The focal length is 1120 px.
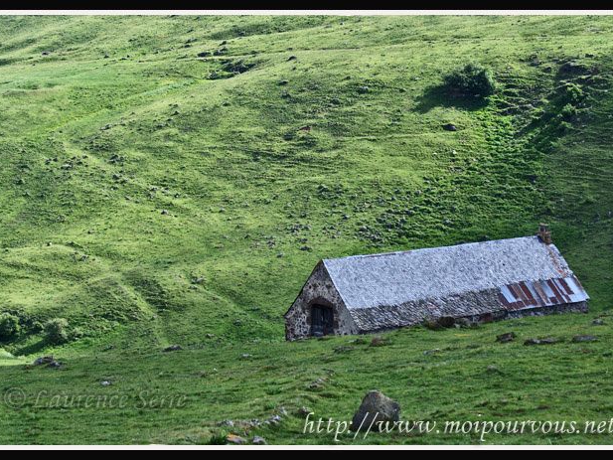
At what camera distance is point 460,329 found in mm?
67867

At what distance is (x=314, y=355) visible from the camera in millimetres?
59753

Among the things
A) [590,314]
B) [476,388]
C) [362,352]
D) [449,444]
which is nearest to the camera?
[449,444]

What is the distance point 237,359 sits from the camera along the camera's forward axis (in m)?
61.0

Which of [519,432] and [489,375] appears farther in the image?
[489,375]

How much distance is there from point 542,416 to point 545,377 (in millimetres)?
6582

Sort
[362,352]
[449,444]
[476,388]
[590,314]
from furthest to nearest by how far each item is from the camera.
[590,314] → [362,352] → [476,388] → [449,444]

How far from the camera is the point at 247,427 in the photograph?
40.7 metres

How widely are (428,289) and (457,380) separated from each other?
80.4 ft

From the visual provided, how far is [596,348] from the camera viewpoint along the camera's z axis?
53205 mm

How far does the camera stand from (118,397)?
4955 centimetres

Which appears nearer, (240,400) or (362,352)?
(240,400)

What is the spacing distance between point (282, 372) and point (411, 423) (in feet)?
47.7

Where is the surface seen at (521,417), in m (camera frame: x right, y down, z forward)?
(7.96, 6.97, 41.61)

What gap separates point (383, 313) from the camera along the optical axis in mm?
70029

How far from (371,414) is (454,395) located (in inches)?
263

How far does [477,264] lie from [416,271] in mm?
4862

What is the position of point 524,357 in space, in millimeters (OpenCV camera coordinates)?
(10103, 5905, 52090)

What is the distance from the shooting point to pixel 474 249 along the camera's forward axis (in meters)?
77.9

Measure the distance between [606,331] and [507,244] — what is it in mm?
21308

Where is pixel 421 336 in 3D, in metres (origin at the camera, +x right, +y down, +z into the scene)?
(6.63, 6.11, 64.48)

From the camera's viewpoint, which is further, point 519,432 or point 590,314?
point 590,314

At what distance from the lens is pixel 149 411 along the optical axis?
1824 inches
